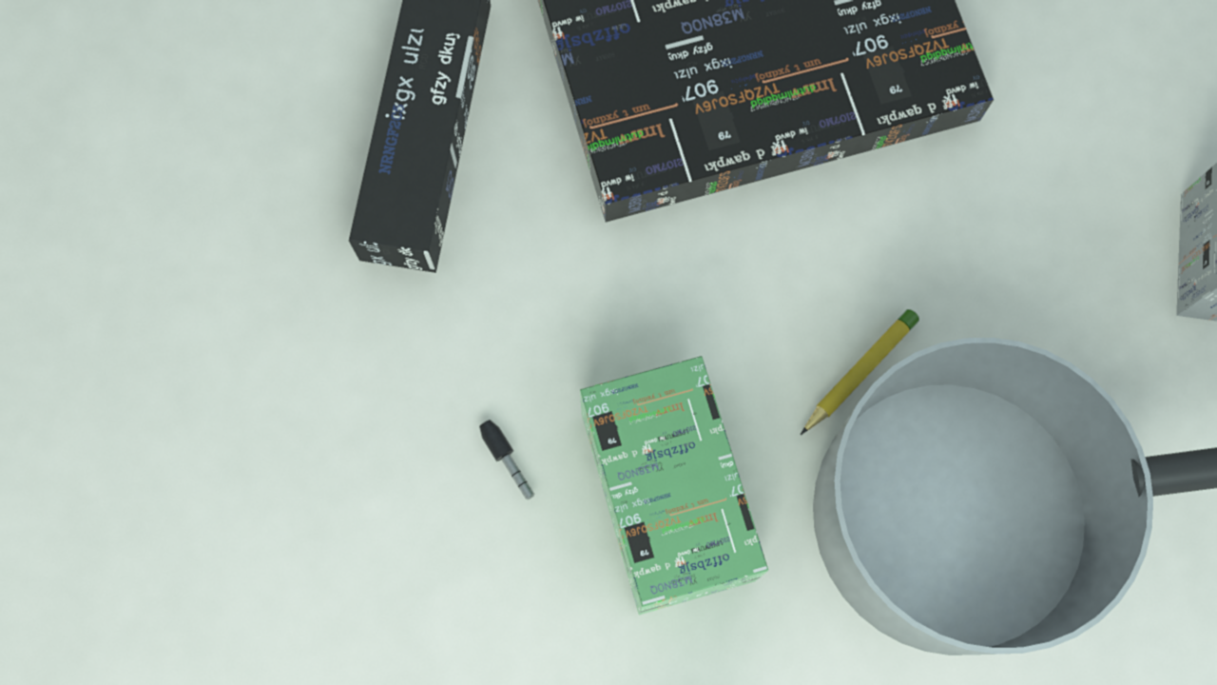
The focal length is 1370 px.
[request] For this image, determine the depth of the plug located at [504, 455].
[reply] Approximately 32.3 inches
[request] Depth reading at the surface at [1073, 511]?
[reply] Approximately 32.2 inches
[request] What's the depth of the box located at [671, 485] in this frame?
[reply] Approximately 29.7 inches
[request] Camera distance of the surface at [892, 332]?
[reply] Approximately 33.0 inches
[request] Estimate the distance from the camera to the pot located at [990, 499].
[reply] Approximately 32.2 inches
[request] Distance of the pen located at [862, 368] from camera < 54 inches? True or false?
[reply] True
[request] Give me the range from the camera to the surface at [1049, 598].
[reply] Approximately 31.7 inches
